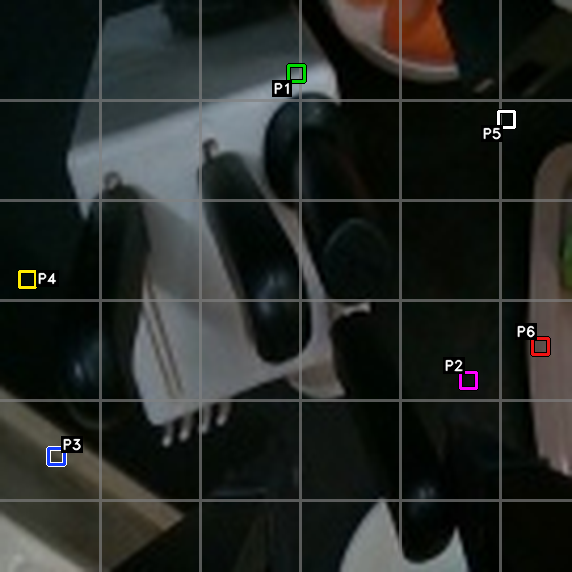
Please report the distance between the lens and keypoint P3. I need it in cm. 28.7
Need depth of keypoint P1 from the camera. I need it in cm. 18.6
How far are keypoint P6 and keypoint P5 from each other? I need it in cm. 8.4
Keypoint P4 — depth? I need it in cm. 31.2
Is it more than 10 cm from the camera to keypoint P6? yes
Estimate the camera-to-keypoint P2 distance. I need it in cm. 30.7
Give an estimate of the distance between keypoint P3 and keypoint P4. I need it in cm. 6.4
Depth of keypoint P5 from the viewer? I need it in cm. 31.4
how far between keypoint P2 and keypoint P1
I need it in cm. 16.7
